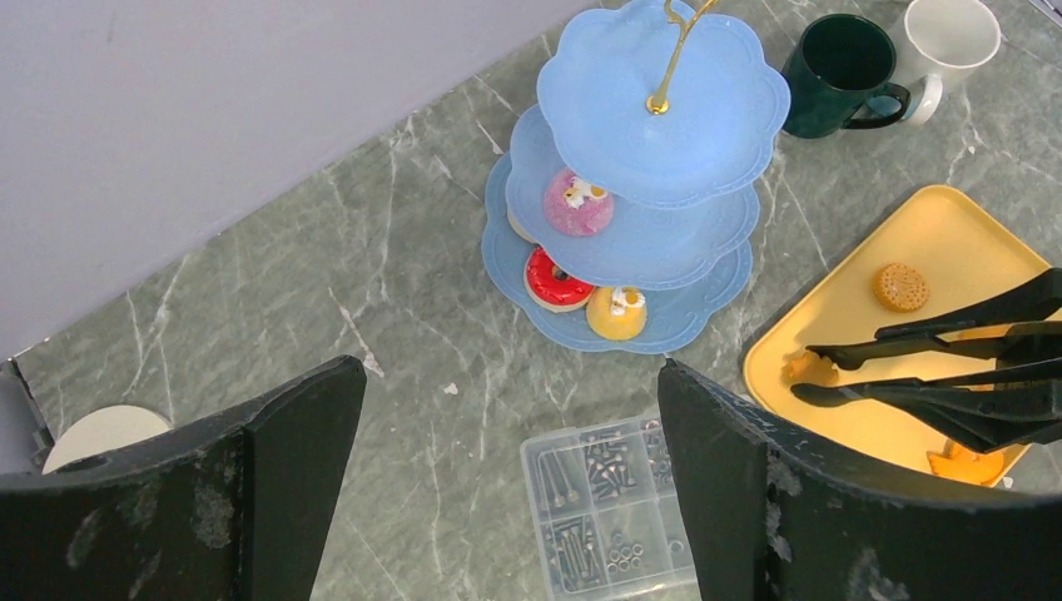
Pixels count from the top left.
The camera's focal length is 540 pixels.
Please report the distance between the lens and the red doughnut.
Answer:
49.3 centimetres
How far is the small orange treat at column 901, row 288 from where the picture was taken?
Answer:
51.3 centimetres
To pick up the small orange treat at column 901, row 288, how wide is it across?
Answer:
5.1 centimetres
